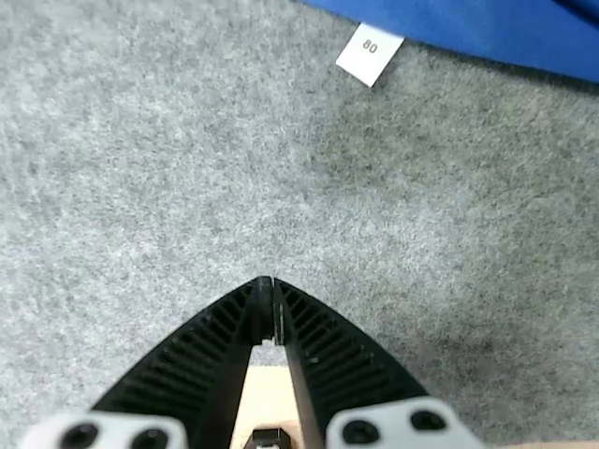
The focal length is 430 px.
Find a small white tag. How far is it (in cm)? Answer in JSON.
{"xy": [369, 53], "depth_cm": 13.6}
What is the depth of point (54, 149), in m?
0.15
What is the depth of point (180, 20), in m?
0.14
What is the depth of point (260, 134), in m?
0.14
